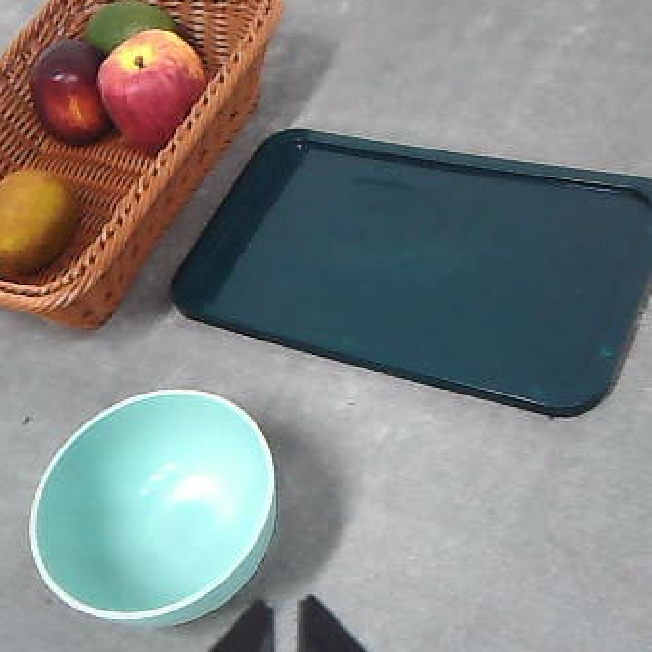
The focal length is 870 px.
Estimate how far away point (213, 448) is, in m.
0.47
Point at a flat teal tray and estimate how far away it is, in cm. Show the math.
Position in the image: (433, 265)
Edge pixels: (222, 201), (640, 308)
Size in pixels = sqrt((640 - 222)**2 + (308 - 201)**2) = 431 px
Actual size ~ 27.0 cm
Depth = focal length * actual size / size in pixels = 870 * 27.0 / 431 = 54.5 cm
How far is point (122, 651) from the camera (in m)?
0.43
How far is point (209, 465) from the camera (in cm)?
47.0
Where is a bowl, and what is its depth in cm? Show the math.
Position in the image: (155, 506)
Edge pixels: (31, 508), (276, 508)
Size in pixels = 276 - 31 = 245 px
Actual size ~ 11.8 cm
Depth = focal length * actual size / size in pixels = 870 * 11.8 / 245 = 41.9 cm
